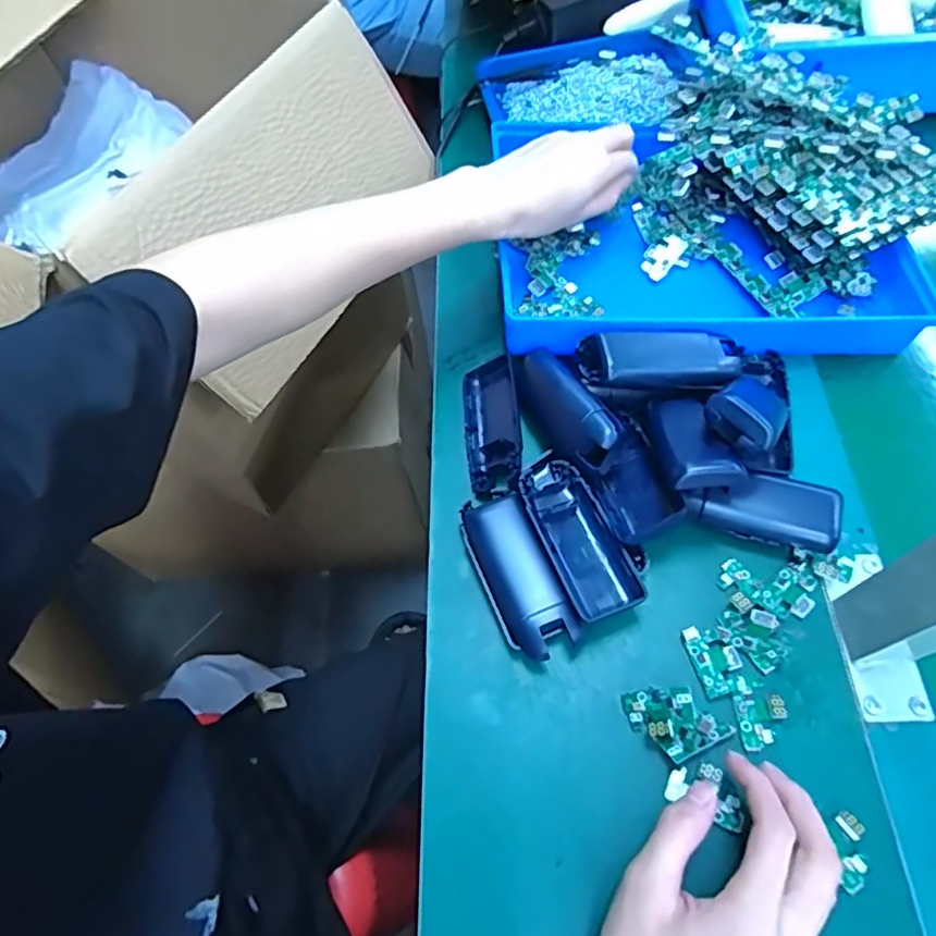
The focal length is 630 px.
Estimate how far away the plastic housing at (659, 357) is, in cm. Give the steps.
Endpoints: (577, 361), (741, 361)
Physical size ≈ 11.5 cm
Apparent size = 741 − 577 = 164 px
Distance from the camera = focal length × physical size ÷ apparent size = 630 × 11.5 ÷ 164 = 44.2 cm
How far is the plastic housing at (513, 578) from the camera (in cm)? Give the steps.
Endpoints: (466, 504), (543, 661)
Physical size ≈ 11.1 cm
Apparent size = √((543 − 466)² + (661 − 504)²) = 175 px
Distance from the camera = focal length × physical size ÷ apparent size = 630 × 11.1 ÷ 175 = 40.0 cm
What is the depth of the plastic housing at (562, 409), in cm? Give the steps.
Endpoints: (519, 363), (606, 457)
Physical size ≈ 8.8 cm
Apparent size = √((606 − 519)² + (457 − 363)²) = 128 px
Distance from the camera = focal length × physical size ÷ apparent size = 630 × 8.8 ÷ 128 = 43.3 cm
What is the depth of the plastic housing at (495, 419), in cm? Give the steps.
Endpoints: (487, 362), (498, 495)
Physical size ≈ 9.7 cm
Apparent size = √((498 − 487)² + (495 − 362)²) = 133 px
Distance from the camera = focal length × physical size ÷ apparent size = 630 × 9.7 ÷ 133 = 45.9 cm
